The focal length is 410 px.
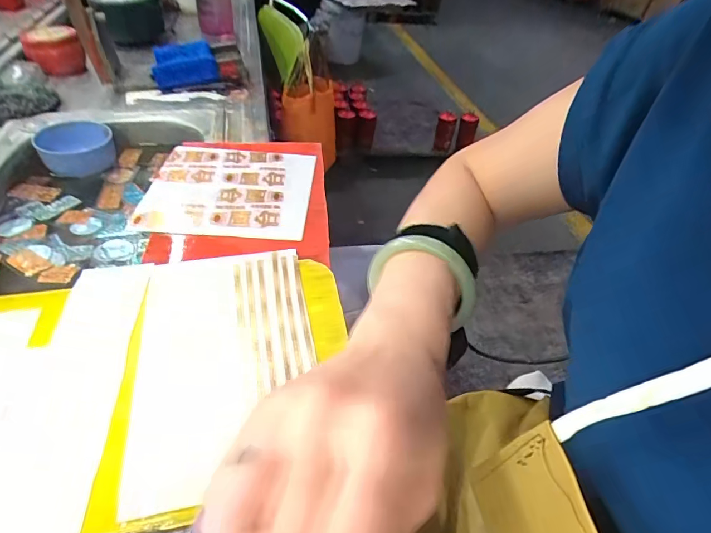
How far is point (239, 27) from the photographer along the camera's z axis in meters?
1.13

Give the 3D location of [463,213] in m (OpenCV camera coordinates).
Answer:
(0.089, -0.044, 0.339)

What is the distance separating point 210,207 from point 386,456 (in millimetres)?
476

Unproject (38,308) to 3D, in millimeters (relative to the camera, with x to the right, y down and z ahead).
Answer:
(-313, 41, 409)

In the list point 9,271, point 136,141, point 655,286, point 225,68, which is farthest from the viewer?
point 225,68

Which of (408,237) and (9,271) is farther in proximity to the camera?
(9,271)

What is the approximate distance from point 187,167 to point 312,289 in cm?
31.3

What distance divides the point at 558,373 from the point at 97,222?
1154 mm

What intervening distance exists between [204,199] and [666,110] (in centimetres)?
49.8

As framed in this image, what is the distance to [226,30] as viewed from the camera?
1.18m

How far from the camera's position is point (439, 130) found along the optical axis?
2.27 metres

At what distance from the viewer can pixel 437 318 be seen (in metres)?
0.24

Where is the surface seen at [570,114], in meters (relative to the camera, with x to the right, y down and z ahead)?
(0.133, -0.093, 0.254)

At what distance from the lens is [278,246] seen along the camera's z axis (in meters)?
0.49

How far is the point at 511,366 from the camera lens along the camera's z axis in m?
1.15

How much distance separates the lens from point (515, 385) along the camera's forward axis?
1.635 feet

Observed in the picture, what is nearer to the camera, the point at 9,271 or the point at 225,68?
the point at 9,271

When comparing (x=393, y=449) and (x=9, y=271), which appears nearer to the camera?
(x=393, y=449)

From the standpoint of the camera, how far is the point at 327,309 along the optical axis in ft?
1.39

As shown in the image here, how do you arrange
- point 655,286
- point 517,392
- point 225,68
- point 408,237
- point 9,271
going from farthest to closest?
point 225,68
point 9,271
point 517,392
point 408,237
point 655,286

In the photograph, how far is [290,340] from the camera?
402 mm

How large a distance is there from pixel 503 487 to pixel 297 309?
26.5 cm

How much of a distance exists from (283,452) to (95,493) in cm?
25.1
